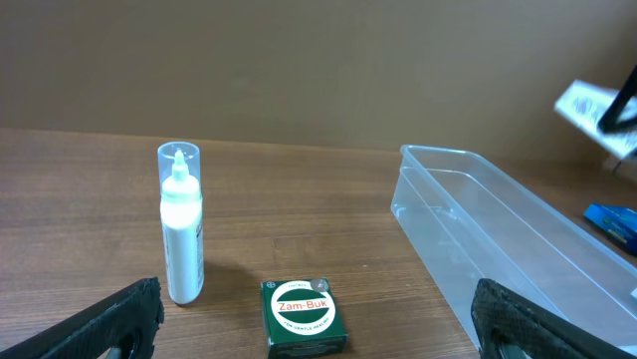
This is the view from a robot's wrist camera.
In the image, the sideways direction toward the container located at (505, 235) for the gripper is right.
Horizontally, the small green Zam-Buk box located at (306, 334) falls on this side of the gripper in the photo: left
Sliding the small green Zam-Buk box located at (306, 334) over to the container located at (505, 235) would move it in the image in this vertical direction: up.
the depth move for the container located at (505, 235) to reach the small green Zam-Buk box located at (306, 334), relative to the camera, is closer
